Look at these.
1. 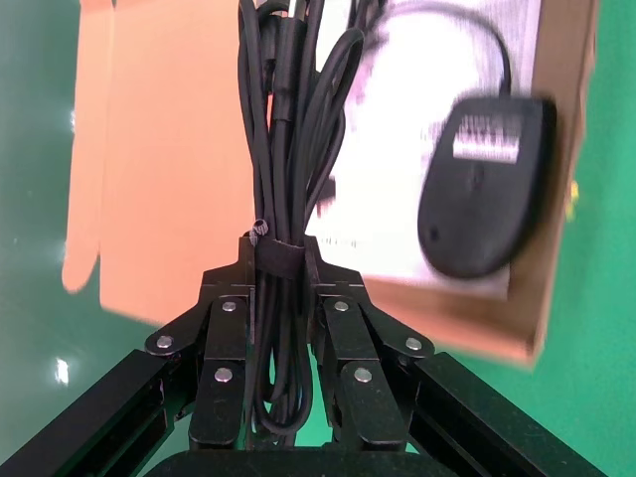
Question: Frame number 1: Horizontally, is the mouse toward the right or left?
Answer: right

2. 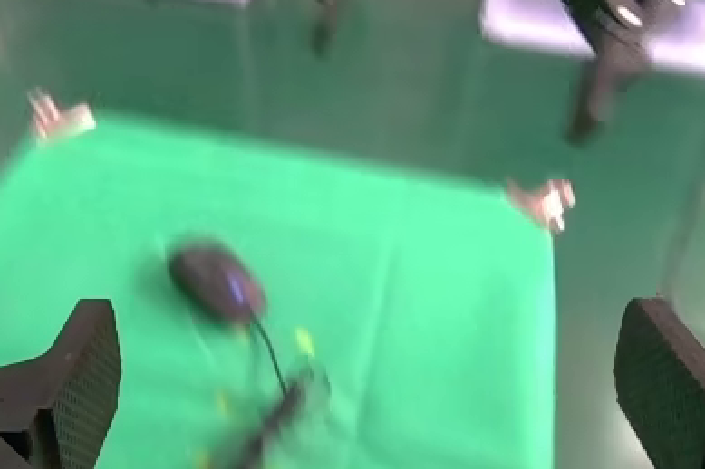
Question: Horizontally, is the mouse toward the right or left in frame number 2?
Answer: left

